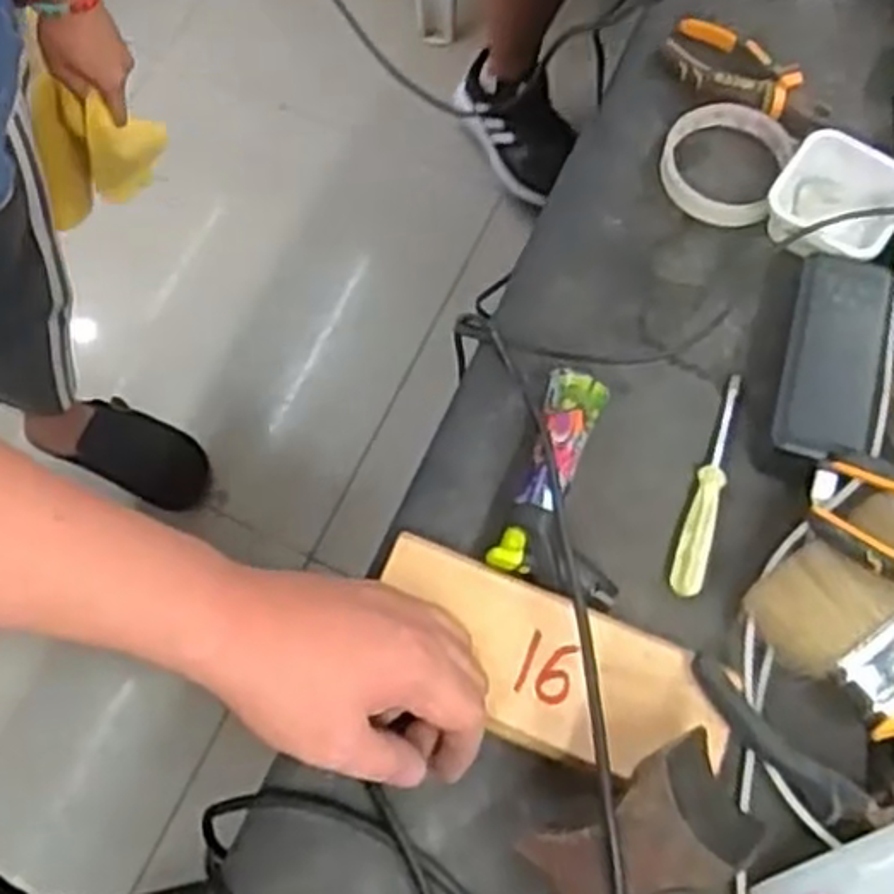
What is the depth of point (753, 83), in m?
0.744
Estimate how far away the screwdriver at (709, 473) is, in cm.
64.0
